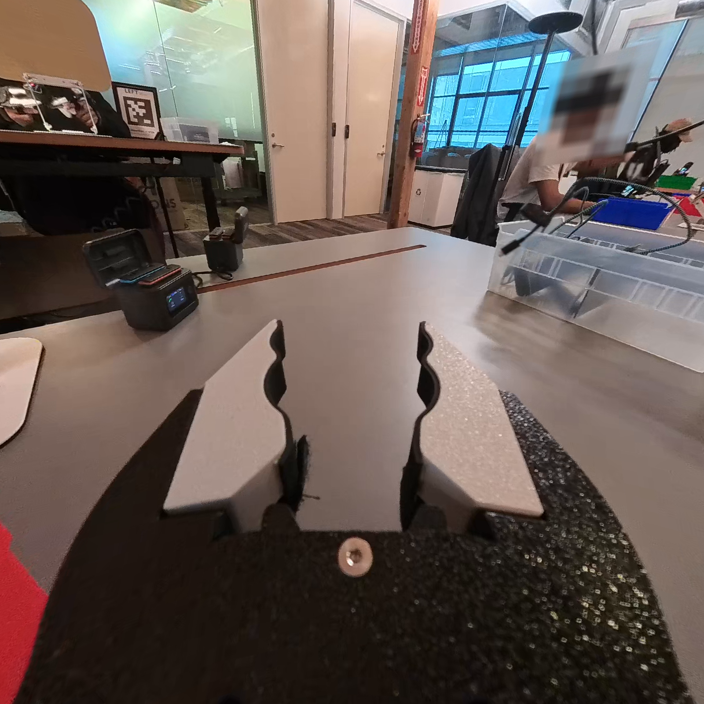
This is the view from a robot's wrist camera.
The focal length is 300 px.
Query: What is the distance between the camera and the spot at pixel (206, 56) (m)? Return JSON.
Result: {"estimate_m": 2.90}
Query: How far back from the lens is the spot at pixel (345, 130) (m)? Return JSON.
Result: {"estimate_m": 4.10}
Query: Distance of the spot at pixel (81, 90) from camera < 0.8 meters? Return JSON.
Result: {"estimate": false}
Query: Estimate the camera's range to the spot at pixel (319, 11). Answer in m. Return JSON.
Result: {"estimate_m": 3.31}
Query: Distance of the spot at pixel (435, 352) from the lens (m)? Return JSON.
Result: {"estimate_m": 0.11}
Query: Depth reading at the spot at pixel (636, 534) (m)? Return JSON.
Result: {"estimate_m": 0.17}
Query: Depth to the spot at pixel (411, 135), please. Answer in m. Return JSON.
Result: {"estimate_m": 3.23}
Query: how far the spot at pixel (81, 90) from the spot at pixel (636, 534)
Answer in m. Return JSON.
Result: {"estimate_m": 1.79}
